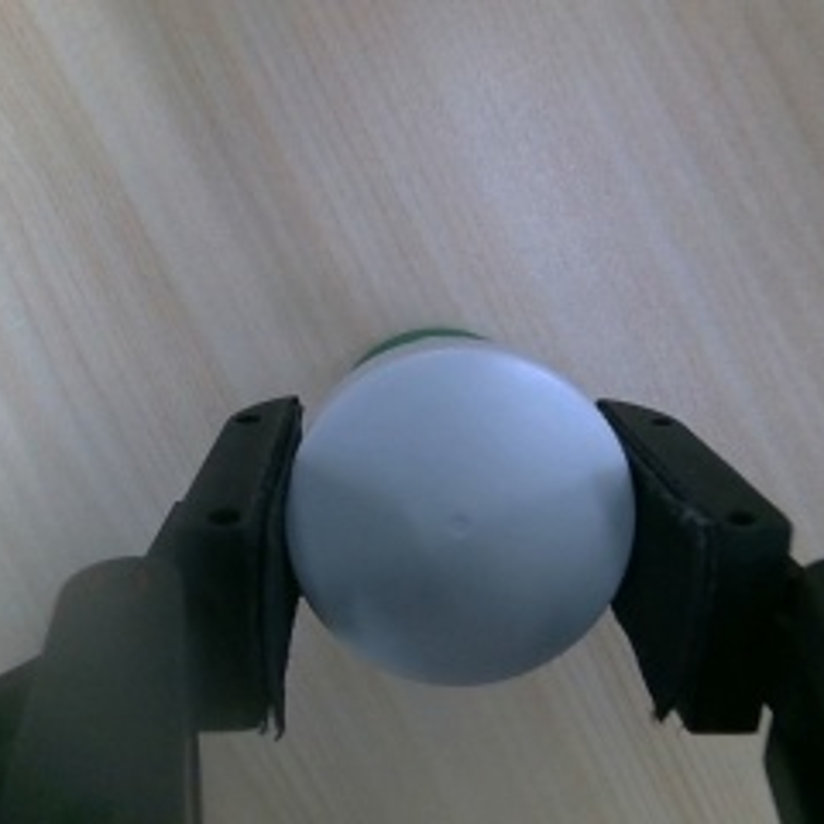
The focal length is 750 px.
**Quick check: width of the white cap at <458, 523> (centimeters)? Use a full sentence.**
Edge to edge, the white cap at <458, 523> spans 3.9 cm.

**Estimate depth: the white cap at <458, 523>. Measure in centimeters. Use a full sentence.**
From where the picture was taken, the white cap at <458, 523> is about 8.2 cm away.

